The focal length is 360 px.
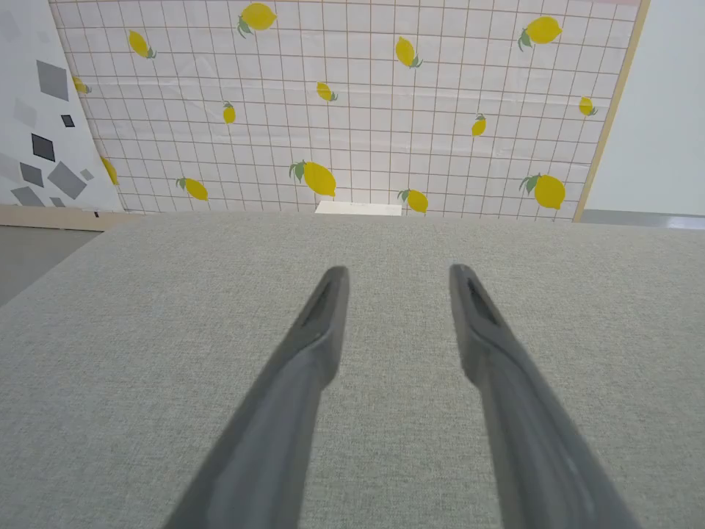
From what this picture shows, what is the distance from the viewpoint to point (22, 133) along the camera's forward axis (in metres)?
0.961

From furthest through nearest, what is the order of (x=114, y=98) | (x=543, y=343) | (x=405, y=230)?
(x=114, y=98), (x=405, y=230), (x=543, y=343)

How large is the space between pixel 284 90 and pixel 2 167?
862mm

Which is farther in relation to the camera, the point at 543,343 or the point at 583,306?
the point at 583,306

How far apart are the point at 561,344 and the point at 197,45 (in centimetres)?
90.0

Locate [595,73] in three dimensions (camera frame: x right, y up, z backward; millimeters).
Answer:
(518, 410, -698)

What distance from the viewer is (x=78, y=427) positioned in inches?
8.43

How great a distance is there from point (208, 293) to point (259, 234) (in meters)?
0.101

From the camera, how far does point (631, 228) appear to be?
0.397m

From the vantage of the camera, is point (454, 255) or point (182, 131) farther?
point (182, 131)

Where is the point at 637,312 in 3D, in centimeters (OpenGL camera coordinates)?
(22.3, -3.8, -26.0)

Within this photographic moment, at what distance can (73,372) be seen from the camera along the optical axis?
249 mm

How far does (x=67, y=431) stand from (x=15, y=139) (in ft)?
3.735

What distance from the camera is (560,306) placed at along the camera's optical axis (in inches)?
10.58

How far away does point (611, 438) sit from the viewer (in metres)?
0.184

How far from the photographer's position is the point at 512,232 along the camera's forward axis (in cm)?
38.1

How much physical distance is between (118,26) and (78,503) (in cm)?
94.8

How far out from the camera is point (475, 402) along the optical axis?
20.7 cm

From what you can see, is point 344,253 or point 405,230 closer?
point 344,253

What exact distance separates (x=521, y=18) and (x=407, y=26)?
0.759 feet

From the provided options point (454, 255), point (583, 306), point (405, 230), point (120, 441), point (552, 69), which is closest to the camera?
point (120, 441)

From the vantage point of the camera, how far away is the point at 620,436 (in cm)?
18.4

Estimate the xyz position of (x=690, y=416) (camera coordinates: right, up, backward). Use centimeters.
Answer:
(19.7, -9.0, -18.9)
